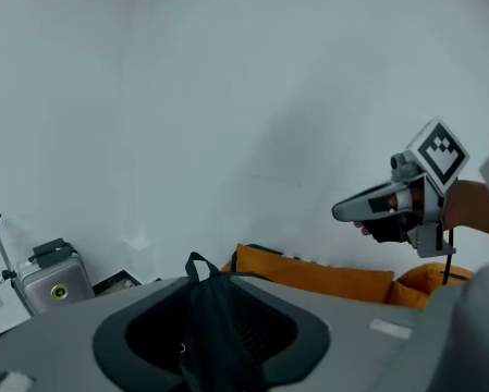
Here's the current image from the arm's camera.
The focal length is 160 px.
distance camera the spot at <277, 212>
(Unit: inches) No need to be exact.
Approx. 26 inches.

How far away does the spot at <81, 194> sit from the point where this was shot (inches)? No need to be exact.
Approx. 27 inches.

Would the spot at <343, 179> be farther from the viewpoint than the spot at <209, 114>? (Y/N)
N.

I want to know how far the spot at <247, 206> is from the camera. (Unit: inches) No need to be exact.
Approx. 28 inches.

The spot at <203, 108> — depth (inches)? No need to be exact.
Approx. 27 inches.

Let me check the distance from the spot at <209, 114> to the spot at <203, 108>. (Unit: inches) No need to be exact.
Approx. 2 inches.

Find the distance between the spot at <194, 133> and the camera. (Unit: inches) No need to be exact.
Approx. 28 inches.

